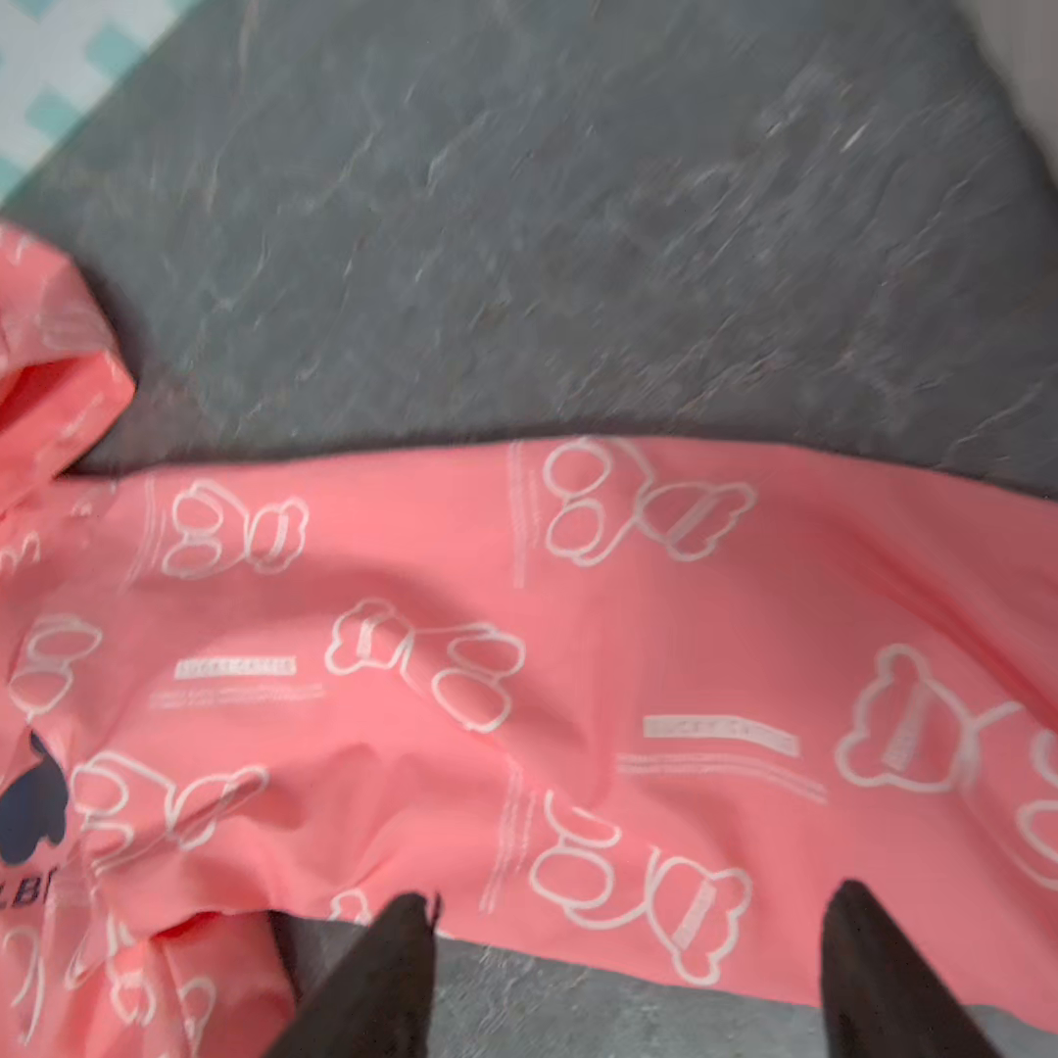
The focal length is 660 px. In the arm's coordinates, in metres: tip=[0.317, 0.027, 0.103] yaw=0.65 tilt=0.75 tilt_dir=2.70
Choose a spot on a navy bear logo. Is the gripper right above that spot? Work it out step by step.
Navy bear logo: at (30, 810)
Spot straight below the gripper: (748, 844)
Gap right in the picture: about -0.281 m
Gap up in the picture: about -0.008 m (measured in the arm's xy plane; from this camera angle, the point appears above the landing spot)
Picture right, in the arm's axes = (cos(yaw), sin(yaw)) = (cos(0.65), sin(0.65)) = (0.796, 0.605)
Picture up, in the arm's axes = (-sin(yaw), cos(yaw)) = (-0.605, 0.796)
Move = gap right * picture right + gap up * picture up = -0.281 * (0.796, 0.605) + (-0.008) * (-0.605, 0.796) = (-0.219, -0.176) m
Target = tip + move = (0.317, 0.027) + (-0.219, -0.176) = (0.098, -0.149) m
Length of the move = sqrt((-0.219)^2 + (-0.176)^2) = 0.281 m
Lined up (within 0.02 m)? 0.281 >= 0.02, so no
